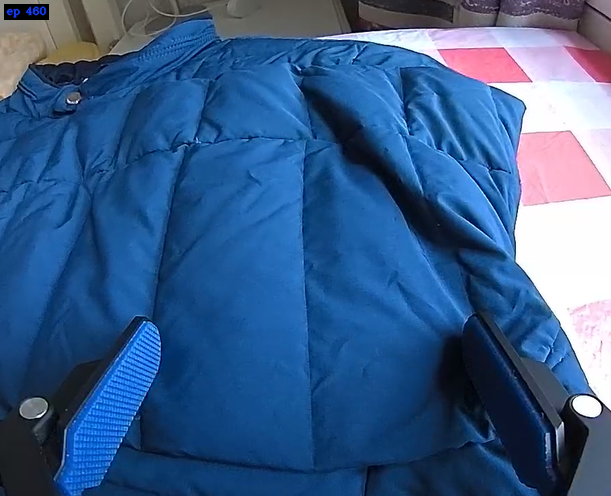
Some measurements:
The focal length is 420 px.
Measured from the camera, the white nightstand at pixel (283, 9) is seven hundred forty-seven millimetres away.
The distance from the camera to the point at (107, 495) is ninety-eight millimetres.
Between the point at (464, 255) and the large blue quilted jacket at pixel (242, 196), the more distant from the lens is the large blue quilted jacket at pixel (242, 196).
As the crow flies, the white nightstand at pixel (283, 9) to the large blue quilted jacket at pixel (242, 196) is seven hundred fifty-four millimetres.
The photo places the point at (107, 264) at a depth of one hundred forty-two millimetres.
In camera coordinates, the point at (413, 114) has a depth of one hundred sixty-seven millimetres.
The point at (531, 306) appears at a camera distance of one hundred eleven millimetres.
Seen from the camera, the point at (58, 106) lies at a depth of two hundred fifty-eight millimetres.
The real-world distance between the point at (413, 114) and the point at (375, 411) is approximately one hundred twenty-one millimetres.
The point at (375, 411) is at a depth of one hundred four millimetres.
